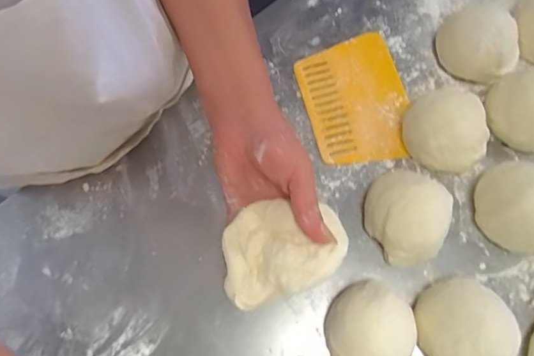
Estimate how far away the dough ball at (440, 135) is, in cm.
43.4
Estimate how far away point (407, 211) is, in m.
0.376
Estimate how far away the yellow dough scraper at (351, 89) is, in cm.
48.3
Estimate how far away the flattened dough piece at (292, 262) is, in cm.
35.2
